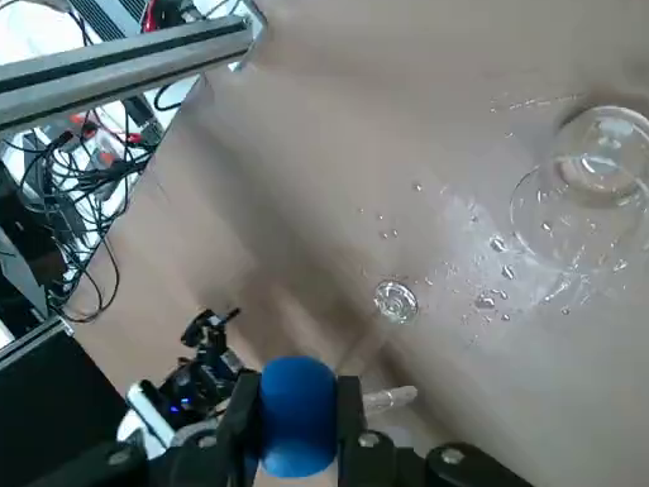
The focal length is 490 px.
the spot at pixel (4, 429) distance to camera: 123.6 cm
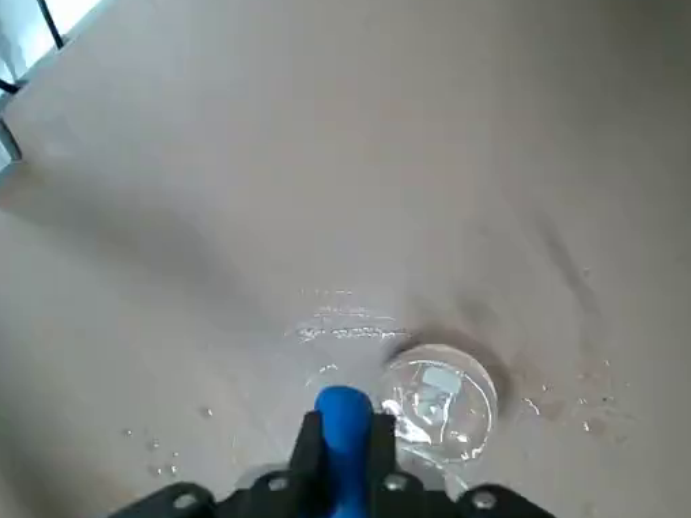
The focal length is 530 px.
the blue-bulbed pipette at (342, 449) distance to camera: 13.6 cm
